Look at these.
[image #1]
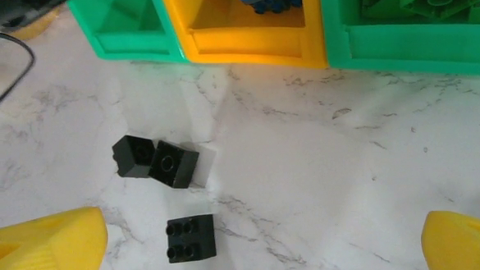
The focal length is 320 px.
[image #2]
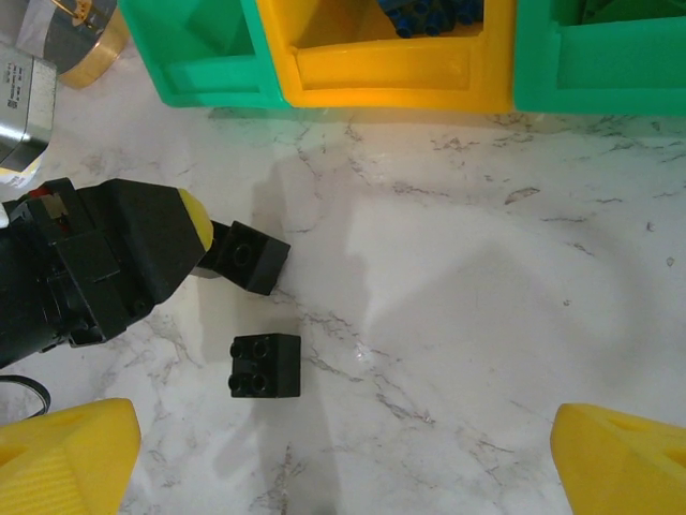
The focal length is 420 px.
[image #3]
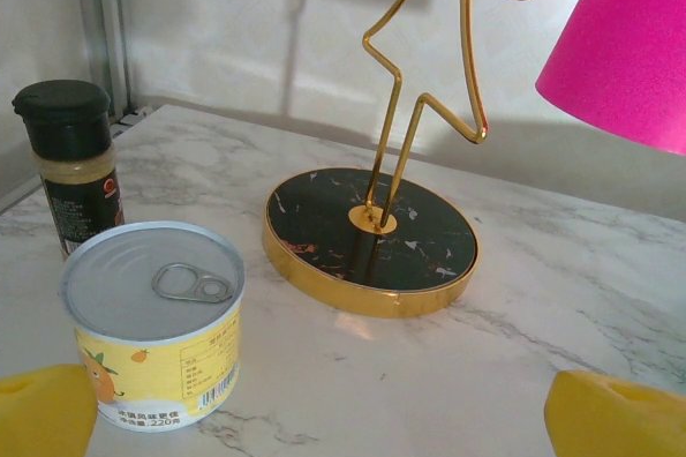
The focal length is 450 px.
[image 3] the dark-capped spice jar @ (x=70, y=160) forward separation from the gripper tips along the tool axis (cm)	14
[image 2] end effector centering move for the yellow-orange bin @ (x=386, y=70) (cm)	right: 2; up: 7
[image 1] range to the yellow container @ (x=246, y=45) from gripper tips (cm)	16
